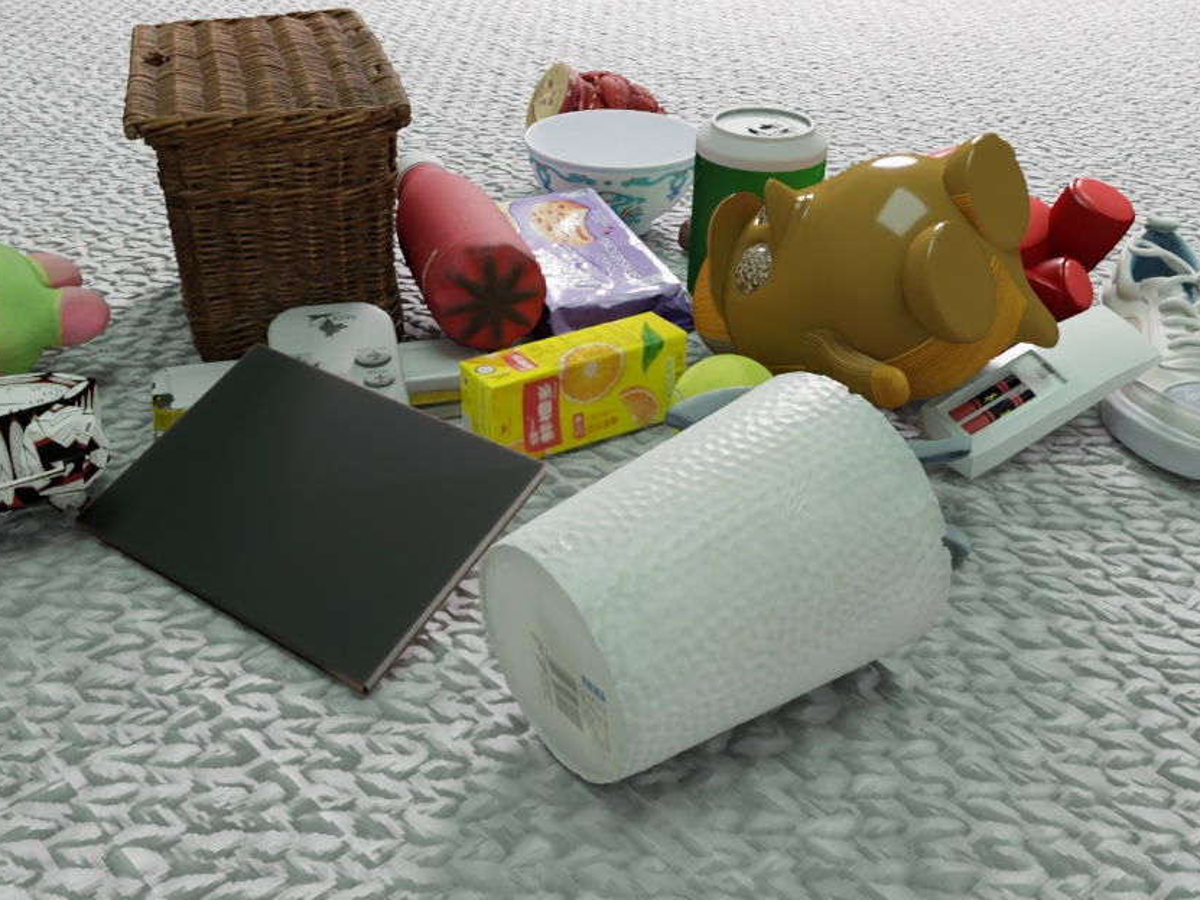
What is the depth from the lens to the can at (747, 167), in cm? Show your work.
Edge pixels: (687, 269), (827, 145)
True size across the view ≈ 12.7 cm
Size in the image = √((827 − 687)² + (269 − 145)²) = 187 px
Focal length ≈ 1330 px
Depth = focal length × true size / size in the image = 1330 × 12.7 / 187 = 90.3 cm
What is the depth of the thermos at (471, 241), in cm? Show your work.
Edge pixels: (410, 153), (507, 346)
True size across the view ≈ 14.6 cm
Size in the image = √((507 − 410)² + (346 − 153)²) = 216 px
Depth = focal length × true size / size in the image = 1330 × 14.6 / 216 = 89.9 cm
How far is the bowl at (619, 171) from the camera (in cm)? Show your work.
Edge pixels: (527, 152), (695, 152)
True size across the view ≈ 13.5 cm
Size in the image = 695 − 527 = 168 px
Depth = focal length × true size / size in the image = 1330 × 13.5 / 168 = 106.9 cm
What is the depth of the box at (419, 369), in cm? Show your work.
Edge pixels: (151, 391), (471, 356)
True size across the view ≈ 19.4 cm
Size in the image = √((471 − 151)² + (391 − 356)²) = 322 px
Depth = focal length × true size / size in the image = 1330 × 19.4 / 322 = 80.1 cm
